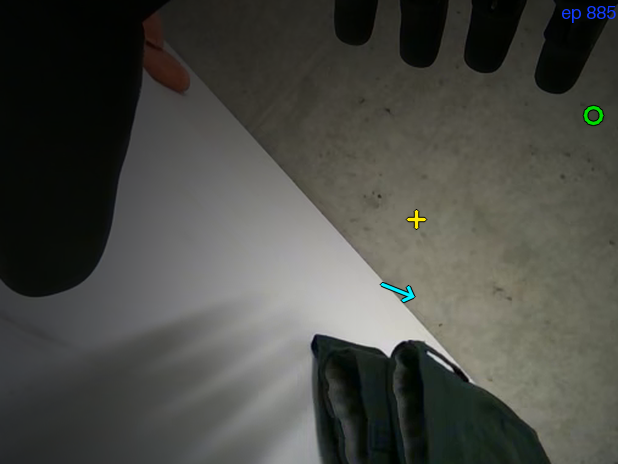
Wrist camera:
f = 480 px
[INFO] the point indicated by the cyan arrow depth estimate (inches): 26
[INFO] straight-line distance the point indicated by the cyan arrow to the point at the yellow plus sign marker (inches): 4
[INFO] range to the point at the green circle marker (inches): 22
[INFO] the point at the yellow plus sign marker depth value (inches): 26
